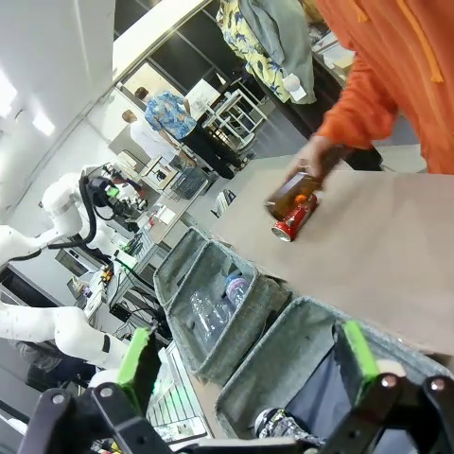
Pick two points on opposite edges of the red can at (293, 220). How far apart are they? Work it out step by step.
Physical size ≈ 12.4 cm
Endpoints: (278, 236), (317, 198)
Size in pixels = √((317 - 278)² + (236 - 198)²) = 54 px
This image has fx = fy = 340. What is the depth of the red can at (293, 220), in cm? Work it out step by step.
Depth = focal length × physical size / size in pixels = 340 × 12.4 / 54 = 78.1 cm
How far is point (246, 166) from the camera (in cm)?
459.1
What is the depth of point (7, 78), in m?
2.271
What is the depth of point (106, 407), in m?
0.090
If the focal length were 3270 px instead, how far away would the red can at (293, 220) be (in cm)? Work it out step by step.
Depth = focal length × physical size / size in pixels = 3270 × 12.4 / 54 = 750.9 cm
